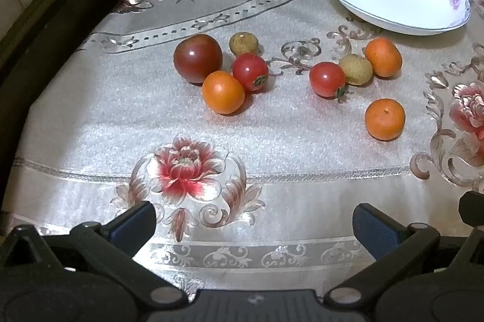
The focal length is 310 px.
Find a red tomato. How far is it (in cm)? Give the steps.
Location: (326, 76)
Edges: (309, 79), (345, 79)
Apparent span = 345 - 309 = 36 px
Actual span ≈ 2.9 cm
Depth = focal length * actual span / apparent span = 310 * 2.9 / 36 = 25.0 cm
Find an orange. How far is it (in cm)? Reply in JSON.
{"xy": [385, 115], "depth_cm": 20.4}
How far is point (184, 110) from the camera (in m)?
0.243
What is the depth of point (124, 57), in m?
0.286
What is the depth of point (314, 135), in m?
0.224
